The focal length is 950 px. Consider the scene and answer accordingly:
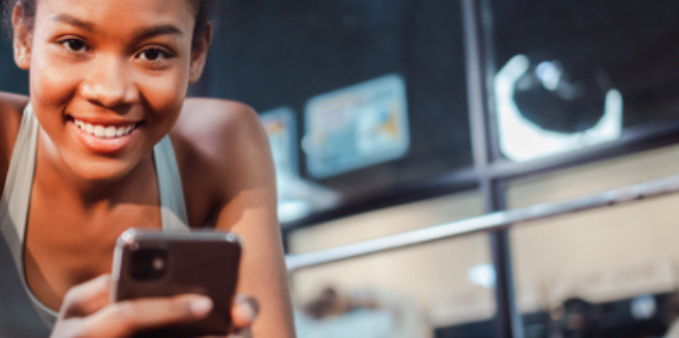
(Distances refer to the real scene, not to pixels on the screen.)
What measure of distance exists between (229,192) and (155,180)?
75mm

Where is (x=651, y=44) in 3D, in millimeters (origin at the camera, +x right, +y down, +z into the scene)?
(938, -378, 3007)

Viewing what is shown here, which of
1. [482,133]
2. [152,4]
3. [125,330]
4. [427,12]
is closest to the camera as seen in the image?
[125,330]

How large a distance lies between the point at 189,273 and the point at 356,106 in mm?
3303

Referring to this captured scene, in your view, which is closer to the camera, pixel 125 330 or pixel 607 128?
pixel 125 330

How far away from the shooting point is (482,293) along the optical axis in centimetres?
367

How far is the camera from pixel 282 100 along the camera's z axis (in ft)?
12.4

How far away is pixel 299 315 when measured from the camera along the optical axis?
11.5ft

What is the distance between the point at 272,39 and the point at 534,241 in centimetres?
127

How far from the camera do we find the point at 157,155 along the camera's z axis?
0.92m

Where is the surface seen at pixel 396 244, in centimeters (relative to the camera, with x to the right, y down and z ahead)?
(10, 13, 167)

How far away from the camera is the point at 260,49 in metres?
3.73

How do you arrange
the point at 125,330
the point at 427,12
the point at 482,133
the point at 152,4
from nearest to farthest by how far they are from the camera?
the point at 125,330, the point at 152,4, the point at 482,133, the point at 427,12

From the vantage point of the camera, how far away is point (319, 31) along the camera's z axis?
3804 mm

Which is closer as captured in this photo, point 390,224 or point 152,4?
point 152,4

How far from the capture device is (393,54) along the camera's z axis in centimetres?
370

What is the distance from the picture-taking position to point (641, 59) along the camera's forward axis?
3.00 m

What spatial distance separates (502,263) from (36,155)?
69.8 inches

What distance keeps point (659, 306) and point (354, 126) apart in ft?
4.27

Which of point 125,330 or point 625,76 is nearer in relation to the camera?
point 125,330

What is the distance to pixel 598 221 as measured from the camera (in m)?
3.50

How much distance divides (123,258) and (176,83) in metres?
0.27

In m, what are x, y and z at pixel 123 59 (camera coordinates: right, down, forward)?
(-0.17, -0.09, 0.74)
